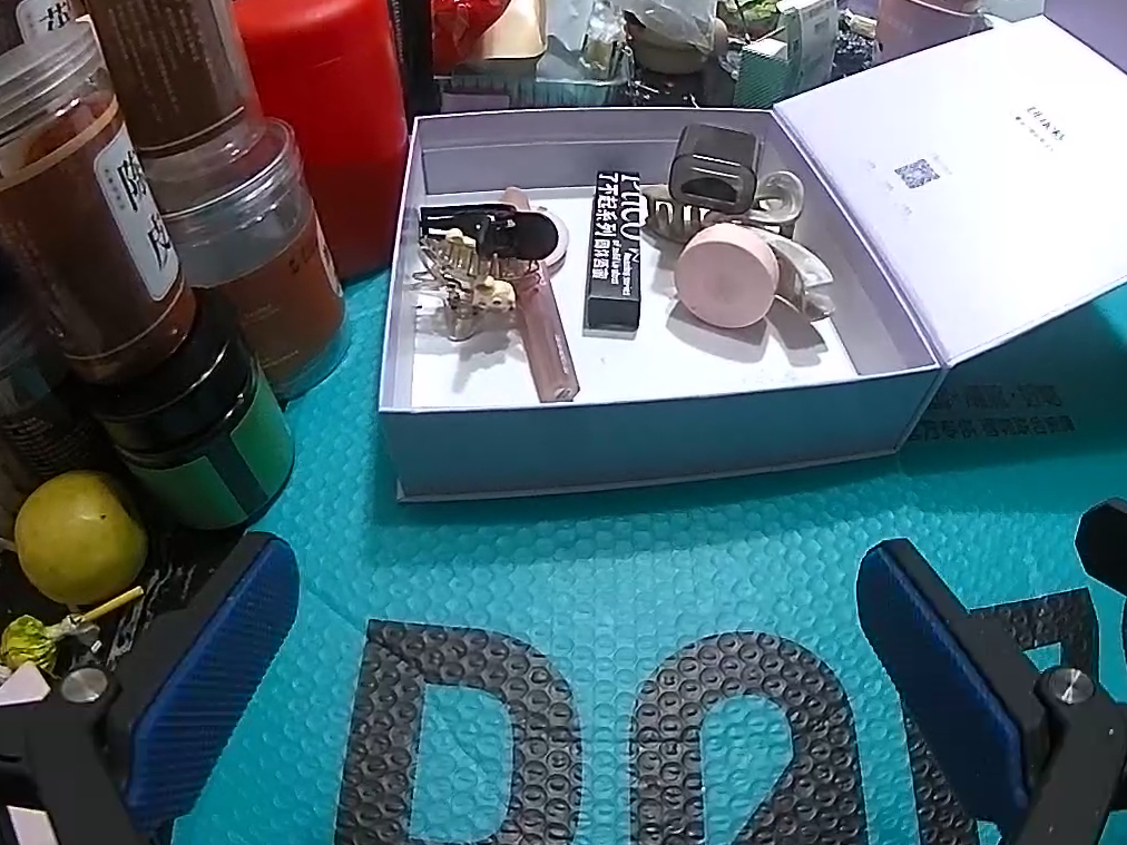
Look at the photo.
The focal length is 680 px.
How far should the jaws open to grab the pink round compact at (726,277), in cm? 4.9
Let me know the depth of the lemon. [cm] 20.1
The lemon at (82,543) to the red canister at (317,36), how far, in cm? 23.8
